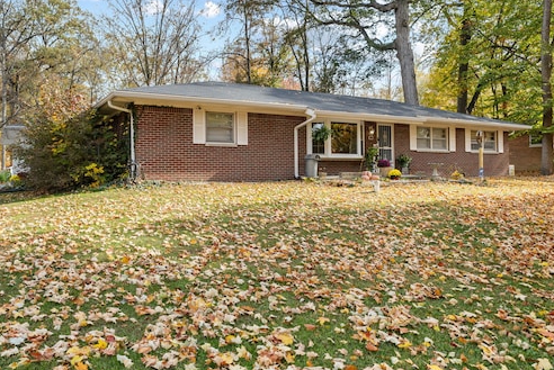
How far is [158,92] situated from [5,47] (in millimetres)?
23051

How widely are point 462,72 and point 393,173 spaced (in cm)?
1541

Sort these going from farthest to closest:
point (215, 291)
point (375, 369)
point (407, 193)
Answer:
1. point (407, 193)
2. point (215, 291)
3. point (375, 369)

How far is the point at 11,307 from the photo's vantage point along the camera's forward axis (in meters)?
3.69

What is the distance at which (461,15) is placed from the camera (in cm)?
2407

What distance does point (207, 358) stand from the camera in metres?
3.00

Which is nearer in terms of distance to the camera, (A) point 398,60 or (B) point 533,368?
(B) point 533,368

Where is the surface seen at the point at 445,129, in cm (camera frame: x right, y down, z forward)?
(742, -245, 1742)

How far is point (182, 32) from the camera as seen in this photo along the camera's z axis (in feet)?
79.2

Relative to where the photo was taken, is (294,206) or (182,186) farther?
(182,186)

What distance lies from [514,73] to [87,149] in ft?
72.7

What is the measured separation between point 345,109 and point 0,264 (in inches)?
463

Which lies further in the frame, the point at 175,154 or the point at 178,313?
the point at 175,154

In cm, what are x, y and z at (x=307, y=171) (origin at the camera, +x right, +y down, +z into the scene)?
(106, -47, 1352)

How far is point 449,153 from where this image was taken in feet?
56.9

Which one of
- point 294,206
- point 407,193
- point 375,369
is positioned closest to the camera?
point 375,369

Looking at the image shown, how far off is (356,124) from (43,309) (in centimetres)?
1281

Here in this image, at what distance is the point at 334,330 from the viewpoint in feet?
11.4

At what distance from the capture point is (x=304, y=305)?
13.0 ft

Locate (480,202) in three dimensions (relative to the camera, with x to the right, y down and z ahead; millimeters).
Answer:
(4517, 393, 8859)

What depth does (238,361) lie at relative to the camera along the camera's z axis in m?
2.96

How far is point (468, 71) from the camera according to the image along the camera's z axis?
24.3 metres

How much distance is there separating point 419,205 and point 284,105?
223 inches
